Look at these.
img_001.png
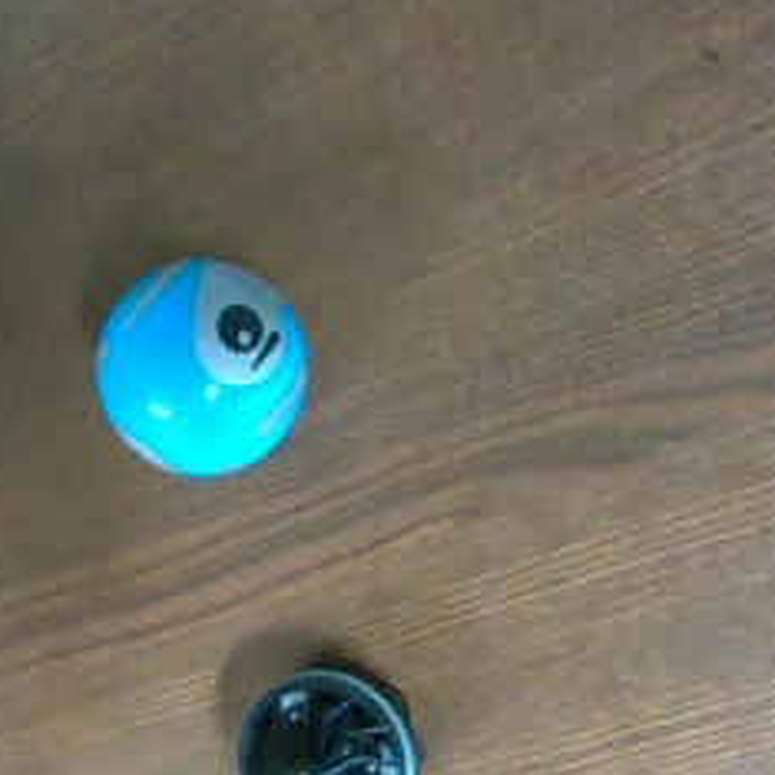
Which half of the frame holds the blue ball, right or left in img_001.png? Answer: left
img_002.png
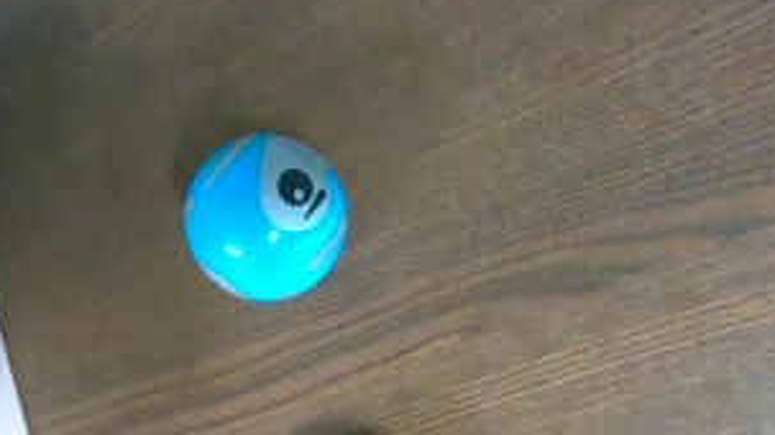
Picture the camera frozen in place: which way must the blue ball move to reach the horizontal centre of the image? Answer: right
